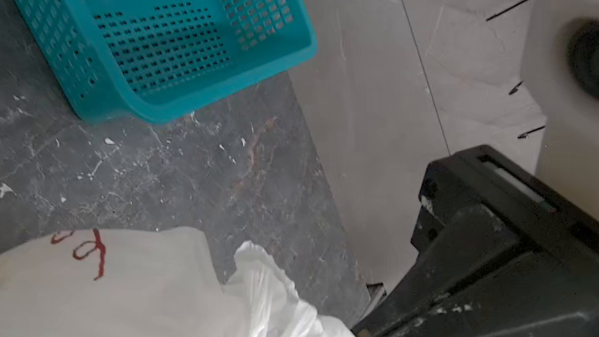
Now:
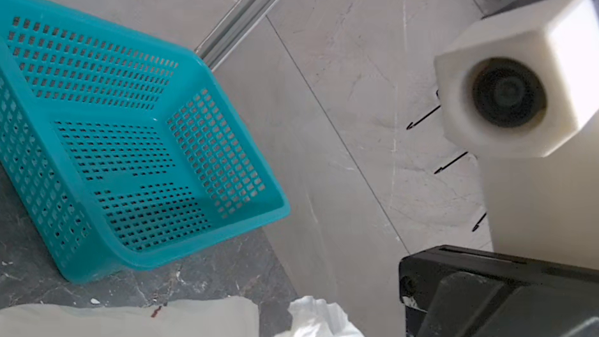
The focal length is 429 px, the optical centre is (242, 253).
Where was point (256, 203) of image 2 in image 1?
[281, 37]
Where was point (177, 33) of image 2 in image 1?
out of view
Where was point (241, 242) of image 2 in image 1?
[260, 79]
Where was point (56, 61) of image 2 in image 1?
out of view
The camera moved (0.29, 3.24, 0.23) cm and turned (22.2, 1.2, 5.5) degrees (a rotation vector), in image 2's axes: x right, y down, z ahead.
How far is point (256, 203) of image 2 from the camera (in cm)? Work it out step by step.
Match in image 1: (281, 37)
Lens distortion: small, but non-square pixels can throw off triangulation
Depth by eye ≈ 62.7 cm
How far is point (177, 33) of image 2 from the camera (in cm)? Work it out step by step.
Match in image 1: out of view, so can't triangulate
Depth by eye ≈ 76.0 cm
